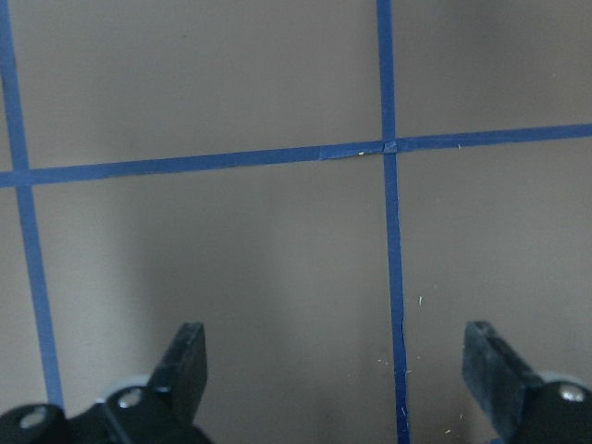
distance from camera to pixel (385, 389)? Answer: 0.32 m
Please estimate how far pixel (191, 179) lies from pixel (78, 353). Answer: 0.14 m
Depth reading at pixel (78, 353)? Answer: 0.29 m
For this image, is the camera closer to pixel (551, 88) or not, when compared with pixel (122, 30)? (yes/no) Answer: no
